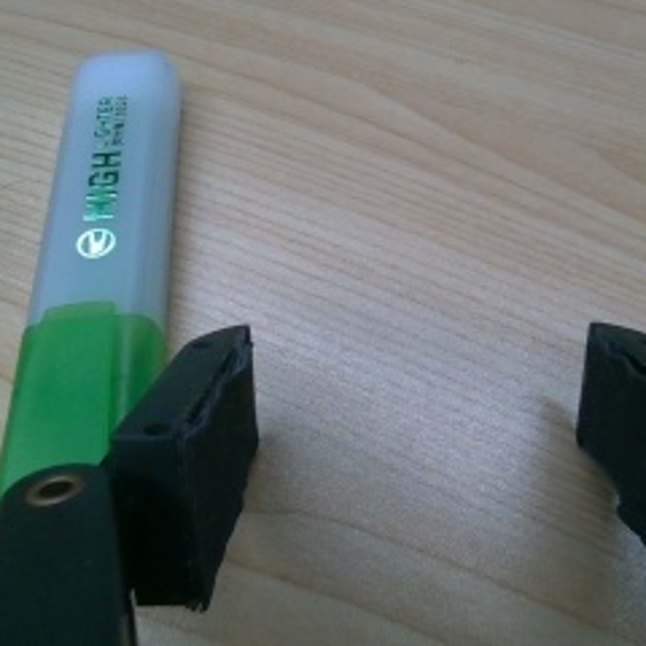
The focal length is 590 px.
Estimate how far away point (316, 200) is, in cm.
13.8
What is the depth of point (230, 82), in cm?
16.0
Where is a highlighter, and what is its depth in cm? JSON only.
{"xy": [92, 343], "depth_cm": 10.1}
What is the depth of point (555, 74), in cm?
16.1
